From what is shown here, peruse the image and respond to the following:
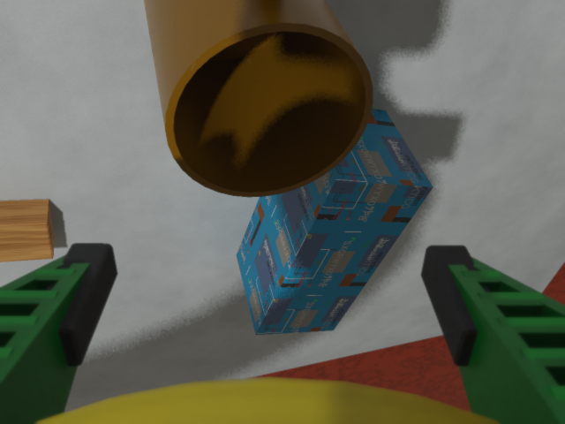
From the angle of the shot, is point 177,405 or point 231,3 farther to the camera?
point 231,3

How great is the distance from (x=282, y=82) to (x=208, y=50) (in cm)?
10.3

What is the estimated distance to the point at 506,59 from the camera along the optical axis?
1.161ft

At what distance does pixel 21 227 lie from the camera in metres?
0.326

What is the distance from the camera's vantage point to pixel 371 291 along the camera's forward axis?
539mm

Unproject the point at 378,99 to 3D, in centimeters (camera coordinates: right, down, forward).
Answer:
(6.4, -7.6, 35.1)

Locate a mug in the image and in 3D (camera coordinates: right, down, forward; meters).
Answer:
[257, 91], at (-0.013, -0.063, 0.275)

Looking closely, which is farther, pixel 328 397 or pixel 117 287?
pixel 117 287

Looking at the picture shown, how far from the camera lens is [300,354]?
60.7 cm

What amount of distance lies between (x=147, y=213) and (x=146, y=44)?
0.133 m

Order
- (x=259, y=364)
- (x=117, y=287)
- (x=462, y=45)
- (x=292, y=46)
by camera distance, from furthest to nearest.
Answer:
(x=259, y=364), (x=117, y=287), (x=462, y=45), (x=292, y=46)

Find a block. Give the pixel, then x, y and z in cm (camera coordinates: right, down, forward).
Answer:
(26, 230), at (-16.1, 1.2, 32.9)

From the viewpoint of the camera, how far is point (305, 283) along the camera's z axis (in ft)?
1.156

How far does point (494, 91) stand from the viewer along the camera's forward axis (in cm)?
37.3

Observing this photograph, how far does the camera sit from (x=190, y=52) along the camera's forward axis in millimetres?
178

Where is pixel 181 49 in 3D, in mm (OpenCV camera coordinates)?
(-35, -57, 184)

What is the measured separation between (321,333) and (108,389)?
23.5 cm

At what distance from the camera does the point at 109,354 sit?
0.503 meters

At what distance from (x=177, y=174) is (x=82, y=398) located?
33.0 centimetres

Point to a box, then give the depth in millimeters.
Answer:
(329,234), 318 millimeters
